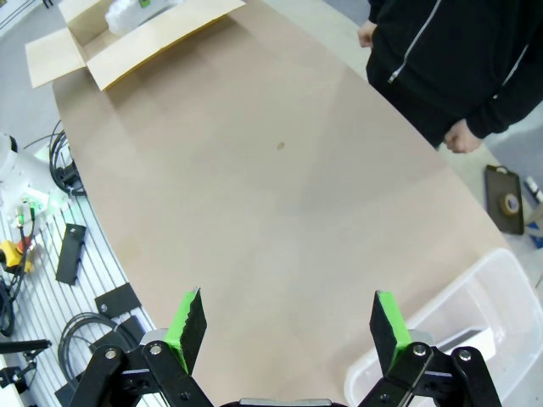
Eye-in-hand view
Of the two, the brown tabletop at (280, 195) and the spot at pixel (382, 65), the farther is the spot at pixel (382, 65).
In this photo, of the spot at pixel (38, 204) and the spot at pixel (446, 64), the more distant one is the spot at pixel (38, 204).
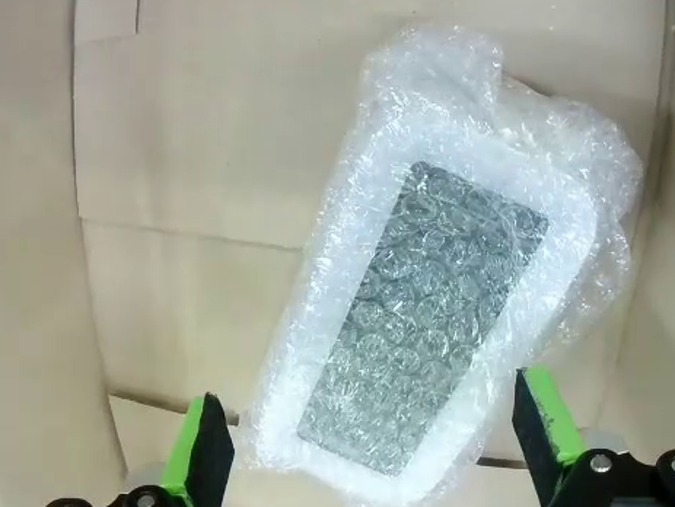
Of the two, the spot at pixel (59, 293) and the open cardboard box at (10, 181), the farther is the spot at pixel (59, 293).
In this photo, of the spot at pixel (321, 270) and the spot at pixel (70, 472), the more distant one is the spot at pixel (70, 472).
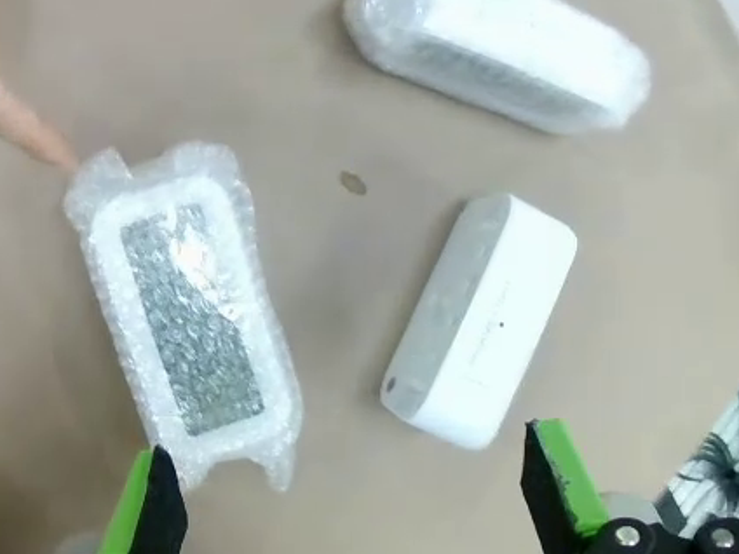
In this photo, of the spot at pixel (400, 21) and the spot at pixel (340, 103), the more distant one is the spot at pixel (340, 103).
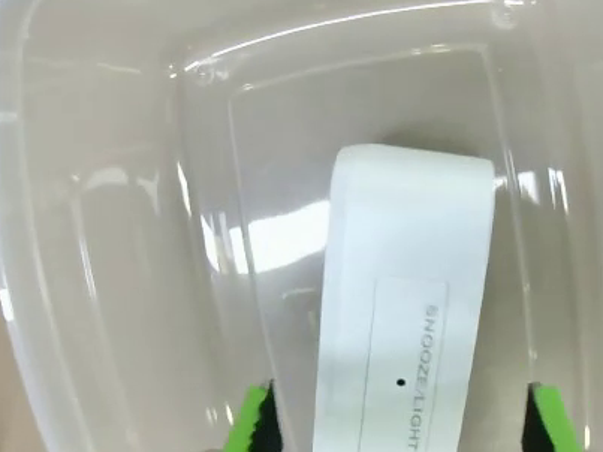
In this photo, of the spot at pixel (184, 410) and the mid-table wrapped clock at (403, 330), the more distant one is the spot at pixel (184, 410).
